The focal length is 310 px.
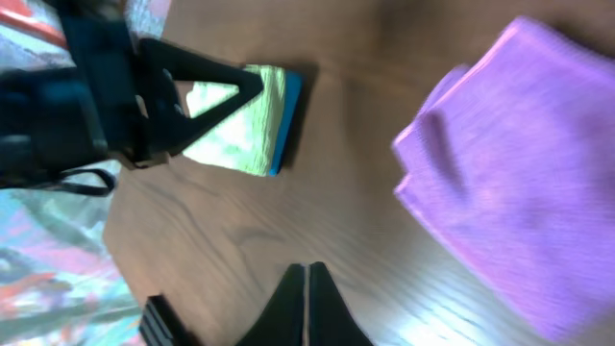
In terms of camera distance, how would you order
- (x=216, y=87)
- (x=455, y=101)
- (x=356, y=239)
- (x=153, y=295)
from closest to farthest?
(x=455, y=101) → (x=356, y=239) → (x=216, y=87) → (x=153, y=295)

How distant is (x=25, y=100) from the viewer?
15.4cm

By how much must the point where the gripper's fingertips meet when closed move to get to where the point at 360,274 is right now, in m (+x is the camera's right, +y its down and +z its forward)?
(0.051, 0.059, 0.189)

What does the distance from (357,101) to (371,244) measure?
0.143 m

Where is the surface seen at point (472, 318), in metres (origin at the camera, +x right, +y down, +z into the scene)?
(0.119, 0.104, 0.219)

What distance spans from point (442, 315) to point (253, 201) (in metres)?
0.249

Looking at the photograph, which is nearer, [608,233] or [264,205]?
[608,233]

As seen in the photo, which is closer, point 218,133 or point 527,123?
point 527,123

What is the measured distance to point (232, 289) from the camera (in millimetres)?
398

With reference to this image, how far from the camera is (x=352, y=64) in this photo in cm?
33.2

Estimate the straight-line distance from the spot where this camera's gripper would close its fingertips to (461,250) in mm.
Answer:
147

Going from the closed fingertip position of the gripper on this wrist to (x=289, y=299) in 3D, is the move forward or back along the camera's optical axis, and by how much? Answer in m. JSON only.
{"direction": "back", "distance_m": 0.022}

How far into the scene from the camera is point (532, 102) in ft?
0.620

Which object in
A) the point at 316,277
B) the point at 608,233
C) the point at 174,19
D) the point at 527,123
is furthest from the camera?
the point at 174,19

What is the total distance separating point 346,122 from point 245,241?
0.198m

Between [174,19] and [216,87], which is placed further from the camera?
[174,19]

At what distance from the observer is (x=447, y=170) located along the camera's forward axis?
0.213 metres

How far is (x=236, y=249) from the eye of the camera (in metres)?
0.405

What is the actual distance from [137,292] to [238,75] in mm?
532

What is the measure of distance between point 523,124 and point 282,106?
229mm

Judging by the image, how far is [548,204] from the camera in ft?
0.561

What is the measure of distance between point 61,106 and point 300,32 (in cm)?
30.2

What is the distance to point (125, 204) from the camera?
0.683 meters

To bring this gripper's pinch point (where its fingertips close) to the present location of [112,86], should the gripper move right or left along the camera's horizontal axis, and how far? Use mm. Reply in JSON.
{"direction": "left", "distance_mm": 95}

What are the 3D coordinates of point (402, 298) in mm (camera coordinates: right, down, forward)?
(80, 104, 255)

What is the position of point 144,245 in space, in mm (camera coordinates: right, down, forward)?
(-303, 140, 587)

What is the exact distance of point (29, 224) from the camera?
86.9 centimetres
